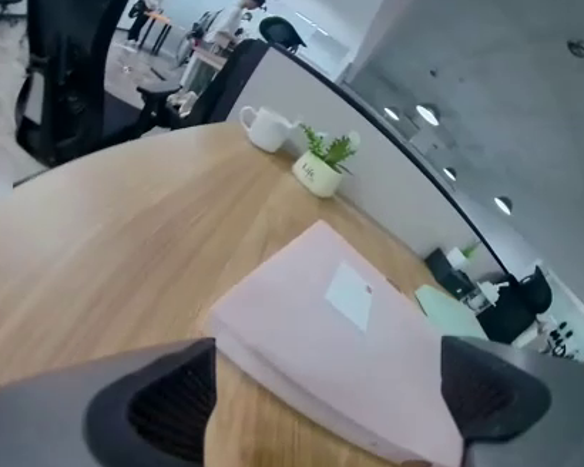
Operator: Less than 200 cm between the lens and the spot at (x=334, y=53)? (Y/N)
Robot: N.
